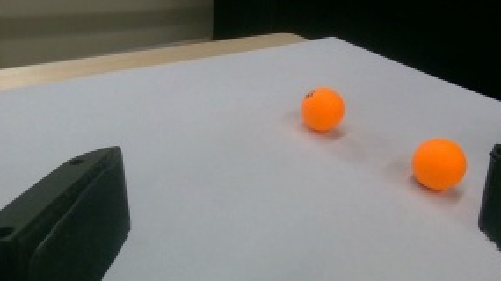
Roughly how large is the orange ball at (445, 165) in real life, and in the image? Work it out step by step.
Physical size ≈ 3.7 cm
Edges: (412, 165), (464, 165)
Size in the image = 464 − 412 = 52 px
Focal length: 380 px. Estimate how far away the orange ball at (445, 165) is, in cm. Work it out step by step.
Distance from the camera = focal length × physical size ÷ size in the image = 380 × 3.7 ÷ 52 = 27.0 cm
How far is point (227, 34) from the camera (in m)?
1.48
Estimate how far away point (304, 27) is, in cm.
131.7
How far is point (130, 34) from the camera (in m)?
1.59
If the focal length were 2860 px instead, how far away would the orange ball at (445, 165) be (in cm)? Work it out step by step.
Distance from the camera = focal length × physical size ÷ size in the image = 2860 × 3.7 ÷ 52 = 203.5 cm
